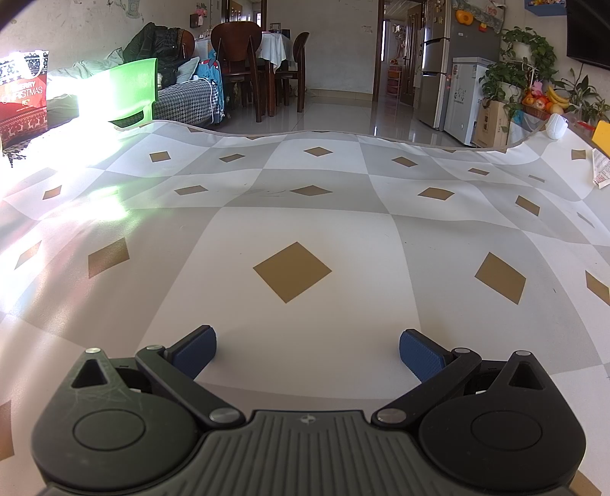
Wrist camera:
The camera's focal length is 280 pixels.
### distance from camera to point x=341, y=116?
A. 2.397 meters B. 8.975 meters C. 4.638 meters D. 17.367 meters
A

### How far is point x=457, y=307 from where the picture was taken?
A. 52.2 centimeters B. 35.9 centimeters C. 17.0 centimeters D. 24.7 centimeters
C

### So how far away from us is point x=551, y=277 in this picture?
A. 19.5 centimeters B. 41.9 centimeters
A

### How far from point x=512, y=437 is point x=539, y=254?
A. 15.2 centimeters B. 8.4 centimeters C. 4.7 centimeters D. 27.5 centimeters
D

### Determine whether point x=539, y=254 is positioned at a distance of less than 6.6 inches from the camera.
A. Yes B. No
B

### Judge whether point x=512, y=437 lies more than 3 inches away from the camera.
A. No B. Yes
A

